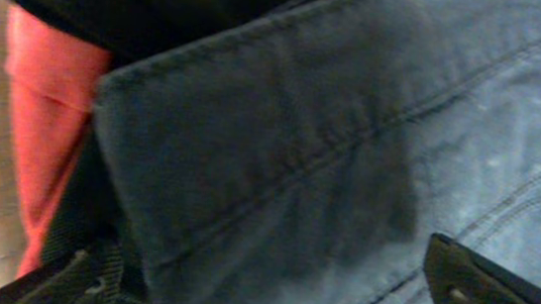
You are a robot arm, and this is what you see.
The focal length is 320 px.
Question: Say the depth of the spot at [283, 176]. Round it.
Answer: 0.09 metres

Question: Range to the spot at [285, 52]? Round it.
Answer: 0.09 metres

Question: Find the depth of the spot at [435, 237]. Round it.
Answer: 0.09 metres

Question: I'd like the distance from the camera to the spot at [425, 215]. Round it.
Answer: 0.11 metres

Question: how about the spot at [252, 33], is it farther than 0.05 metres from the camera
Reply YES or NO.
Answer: YES

